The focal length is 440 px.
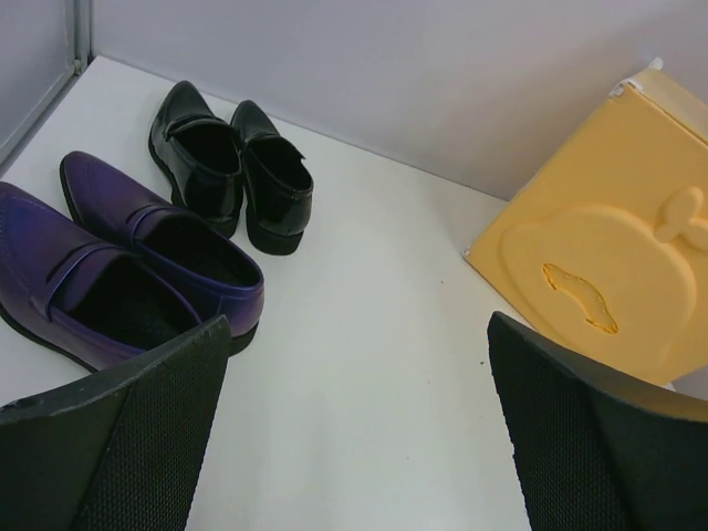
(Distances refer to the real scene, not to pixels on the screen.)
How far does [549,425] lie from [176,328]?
0.365m

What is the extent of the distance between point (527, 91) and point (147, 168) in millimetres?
680

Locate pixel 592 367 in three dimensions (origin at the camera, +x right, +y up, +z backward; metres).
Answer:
(0.052, -0.022, -0.096)

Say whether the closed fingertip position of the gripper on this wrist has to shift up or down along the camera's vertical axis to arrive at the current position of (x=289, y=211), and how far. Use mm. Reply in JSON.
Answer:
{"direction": "up", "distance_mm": 89}

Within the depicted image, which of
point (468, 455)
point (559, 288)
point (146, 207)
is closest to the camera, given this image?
point (146, 207)

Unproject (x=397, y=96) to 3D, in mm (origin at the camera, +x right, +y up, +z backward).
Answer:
(71, 321, -815)

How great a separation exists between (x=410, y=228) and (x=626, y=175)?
0.334 meters

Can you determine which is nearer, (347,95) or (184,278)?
(184,278)

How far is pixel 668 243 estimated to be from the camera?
565 mm

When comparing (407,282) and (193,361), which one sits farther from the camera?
(407,282)

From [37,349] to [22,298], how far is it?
5.6cm

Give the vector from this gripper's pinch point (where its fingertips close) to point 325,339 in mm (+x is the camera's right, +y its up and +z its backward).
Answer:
(-41, -71, -392)

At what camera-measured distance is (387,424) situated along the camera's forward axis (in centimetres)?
50.4

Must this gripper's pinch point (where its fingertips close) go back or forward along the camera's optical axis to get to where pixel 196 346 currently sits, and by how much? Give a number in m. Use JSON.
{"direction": "back", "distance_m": 0.032}

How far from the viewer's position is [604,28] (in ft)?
2.431

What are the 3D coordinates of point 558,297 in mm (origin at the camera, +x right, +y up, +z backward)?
(311, -47, -679)

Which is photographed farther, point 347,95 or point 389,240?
point 347,95

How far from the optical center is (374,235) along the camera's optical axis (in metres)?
0.712

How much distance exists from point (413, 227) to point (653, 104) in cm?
38.4

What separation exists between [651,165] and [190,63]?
73.3cm

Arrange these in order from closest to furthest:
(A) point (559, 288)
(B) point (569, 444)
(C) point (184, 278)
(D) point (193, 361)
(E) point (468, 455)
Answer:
(B) point (569, 444), (D) point (193, 361), (C) point (184, 278), (E) point (468, 455), (A) point (559, 288)

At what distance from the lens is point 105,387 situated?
85mm

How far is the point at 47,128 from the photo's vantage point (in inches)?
22.22

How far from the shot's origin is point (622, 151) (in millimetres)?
565

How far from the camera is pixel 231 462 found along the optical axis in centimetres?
40.7

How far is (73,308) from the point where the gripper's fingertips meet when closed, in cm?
31.1

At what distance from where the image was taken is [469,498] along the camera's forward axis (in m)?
0.487
